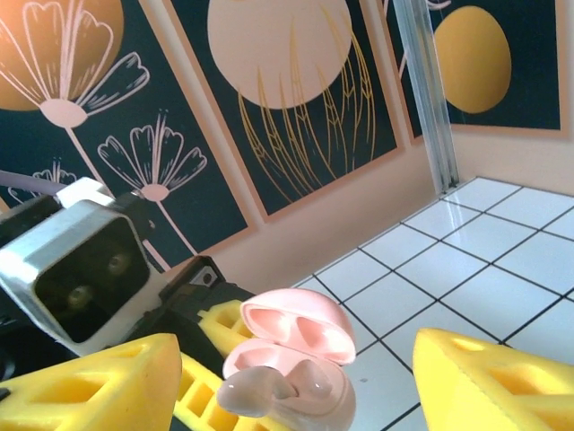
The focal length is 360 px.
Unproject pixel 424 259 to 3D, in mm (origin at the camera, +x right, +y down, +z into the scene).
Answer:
(223, 64, 572)

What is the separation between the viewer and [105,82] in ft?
1.709

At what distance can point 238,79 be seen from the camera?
588 mm

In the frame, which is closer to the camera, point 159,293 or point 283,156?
point 159,293

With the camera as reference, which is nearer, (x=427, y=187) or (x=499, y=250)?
(x=499, y=250)

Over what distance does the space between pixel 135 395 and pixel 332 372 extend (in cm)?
7.4

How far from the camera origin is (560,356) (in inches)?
14.27

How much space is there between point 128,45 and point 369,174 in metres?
0.484

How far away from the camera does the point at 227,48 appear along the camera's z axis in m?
0.569

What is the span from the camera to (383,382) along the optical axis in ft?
1.353

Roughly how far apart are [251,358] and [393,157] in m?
0.676

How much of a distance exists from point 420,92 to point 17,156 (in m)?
0.707

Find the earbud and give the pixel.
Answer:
(256, 391)

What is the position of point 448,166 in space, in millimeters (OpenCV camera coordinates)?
(354, -115, 771)

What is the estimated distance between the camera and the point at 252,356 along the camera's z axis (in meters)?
0.135

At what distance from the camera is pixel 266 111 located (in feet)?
2.038

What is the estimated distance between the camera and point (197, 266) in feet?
0.662

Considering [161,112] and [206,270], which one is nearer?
[206,270]

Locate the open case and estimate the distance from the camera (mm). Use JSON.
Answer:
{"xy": [296, 346], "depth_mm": 132}
